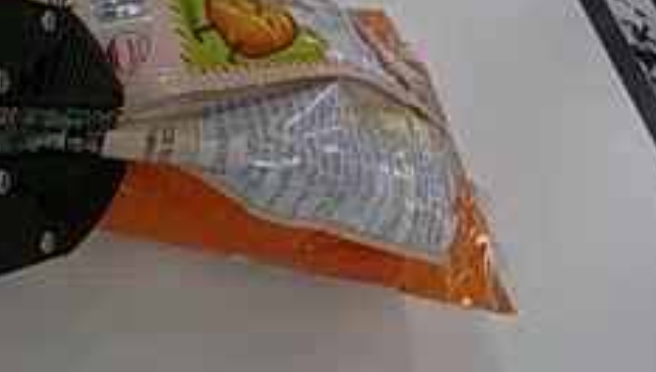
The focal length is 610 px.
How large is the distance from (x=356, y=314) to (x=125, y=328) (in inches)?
3.90

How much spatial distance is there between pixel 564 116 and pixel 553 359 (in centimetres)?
18.9

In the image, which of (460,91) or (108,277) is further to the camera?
(460,91)

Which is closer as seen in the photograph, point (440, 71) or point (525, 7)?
point (440, 71)

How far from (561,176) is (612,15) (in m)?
2.351

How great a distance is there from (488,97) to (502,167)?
56mm

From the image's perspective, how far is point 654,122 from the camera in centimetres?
215.1

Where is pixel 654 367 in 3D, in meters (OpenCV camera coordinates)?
(0.182, 0.101, 0.355)

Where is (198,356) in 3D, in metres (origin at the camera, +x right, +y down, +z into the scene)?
(-0.048, 0.062, 0.231)

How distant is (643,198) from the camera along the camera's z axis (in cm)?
43.4

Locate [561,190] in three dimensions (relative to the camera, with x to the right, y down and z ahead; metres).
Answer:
(0.148, 0.002, 0.393)

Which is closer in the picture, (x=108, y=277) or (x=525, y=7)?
(x=108, y=277)

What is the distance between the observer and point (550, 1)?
0.517 meters

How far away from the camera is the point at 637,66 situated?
230.8 centimetres

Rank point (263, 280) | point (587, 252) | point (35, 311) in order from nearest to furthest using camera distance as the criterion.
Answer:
point (35, 311), point (263, 280), point (587, 252)

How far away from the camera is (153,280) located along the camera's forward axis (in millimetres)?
236

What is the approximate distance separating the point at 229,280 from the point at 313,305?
0.039 m

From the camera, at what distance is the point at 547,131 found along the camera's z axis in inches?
16.47

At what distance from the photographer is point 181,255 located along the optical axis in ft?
0.808

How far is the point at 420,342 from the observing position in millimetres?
284

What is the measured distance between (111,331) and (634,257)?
323mm

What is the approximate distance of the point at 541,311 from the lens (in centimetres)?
33.2

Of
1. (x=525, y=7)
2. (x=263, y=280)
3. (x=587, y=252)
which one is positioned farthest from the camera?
(x=525, y=7)
